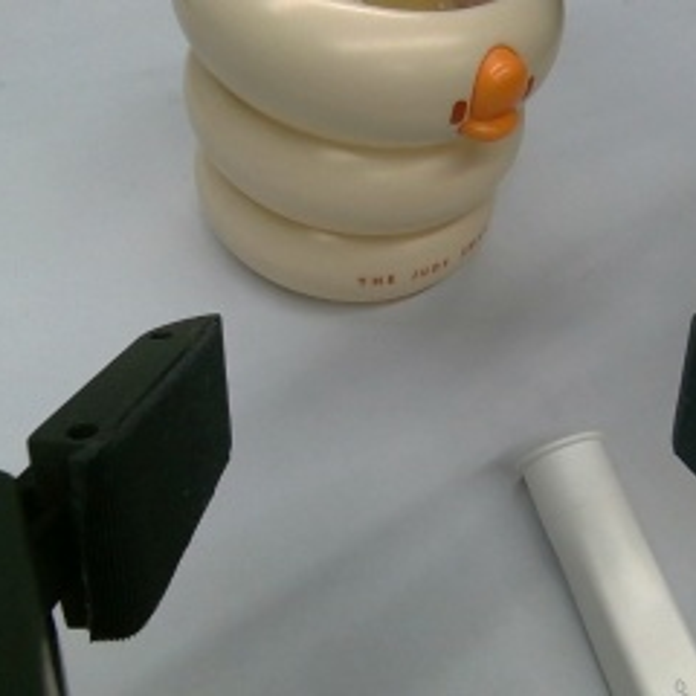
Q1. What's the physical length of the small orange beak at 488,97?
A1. 2.1 centimeters.

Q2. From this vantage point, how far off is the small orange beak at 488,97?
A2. 14.6 centimeters.

